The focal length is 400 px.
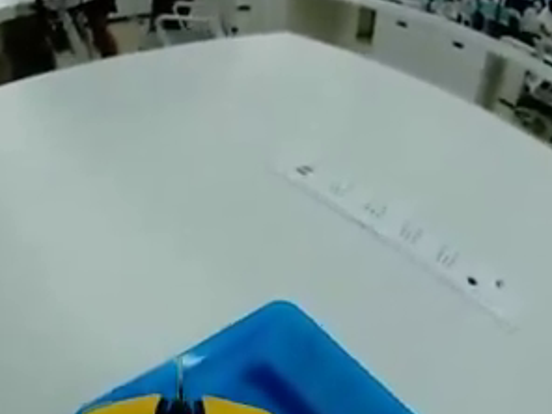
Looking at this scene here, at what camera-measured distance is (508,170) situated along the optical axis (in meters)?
0.52

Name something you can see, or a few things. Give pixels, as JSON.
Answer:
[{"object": "slim metal tweezers", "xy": [179, 381]}]

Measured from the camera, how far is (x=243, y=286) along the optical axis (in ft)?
0.90

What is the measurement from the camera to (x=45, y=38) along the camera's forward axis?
5.922 ft

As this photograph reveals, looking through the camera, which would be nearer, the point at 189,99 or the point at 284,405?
the point at 284,405

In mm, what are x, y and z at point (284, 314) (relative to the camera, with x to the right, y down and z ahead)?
(6, 54, 196)

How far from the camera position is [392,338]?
25.8cm

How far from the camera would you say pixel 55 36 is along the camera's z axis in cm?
184.4

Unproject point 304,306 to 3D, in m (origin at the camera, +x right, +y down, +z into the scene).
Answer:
(0.022, 0.068, 0.269)

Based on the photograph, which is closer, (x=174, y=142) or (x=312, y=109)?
(x=174, y=142)

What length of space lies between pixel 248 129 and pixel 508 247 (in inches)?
12.98

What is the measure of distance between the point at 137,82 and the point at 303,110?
0.832 ft

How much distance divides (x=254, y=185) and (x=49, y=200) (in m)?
0.19

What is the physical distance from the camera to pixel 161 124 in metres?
0.45

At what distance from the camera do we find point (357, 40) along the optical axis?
11.945 feet

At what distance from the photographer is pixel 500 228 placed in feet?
1.30

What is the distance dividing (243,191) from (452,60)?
224.0 centimetres

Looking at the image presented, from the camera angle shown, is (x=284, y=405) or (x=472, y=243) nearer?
(x=284, y=405)
